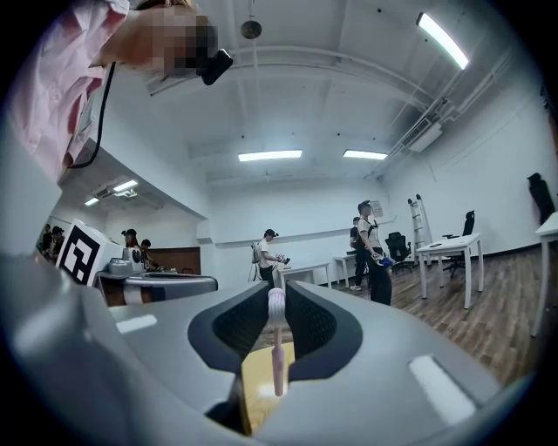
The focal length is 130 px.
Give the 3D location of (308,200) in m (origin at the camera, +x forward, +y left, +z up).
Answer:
(3.585, -0.786, 0.530)

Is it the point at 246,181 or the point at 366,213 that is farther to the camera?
the point at 246,181

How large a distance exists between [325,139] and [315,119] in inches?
24.59

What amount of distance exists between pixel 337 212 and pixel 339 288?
79.98 inches

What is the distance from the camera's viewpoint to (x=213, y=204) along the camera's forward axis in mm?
3450

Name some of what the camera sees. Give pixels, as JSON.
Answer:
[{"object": "toothbrush", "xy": [276, 349]}]

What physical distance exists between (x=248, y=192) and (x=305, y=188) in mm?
1603

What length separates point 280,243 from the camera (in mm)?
3347

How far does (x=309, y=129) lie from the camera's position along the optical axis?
239.5 cm

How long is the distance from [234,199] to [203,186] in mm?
890

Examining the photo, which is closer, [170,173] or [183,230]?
[170,173]

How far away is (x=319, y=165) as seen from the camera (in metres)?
3.540

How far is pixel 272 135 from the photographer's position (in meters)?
2.473

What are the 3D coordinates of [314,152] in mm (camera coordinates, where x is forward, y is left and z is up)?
(3032, -862, 1702)

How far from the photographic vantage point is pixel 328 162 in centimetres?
341.3

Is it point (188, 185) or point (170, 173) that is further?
point (188, 185)

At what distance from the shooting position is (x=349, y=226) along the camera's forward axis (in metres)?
3.481

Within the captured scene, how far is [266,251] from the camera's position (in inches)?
94.75
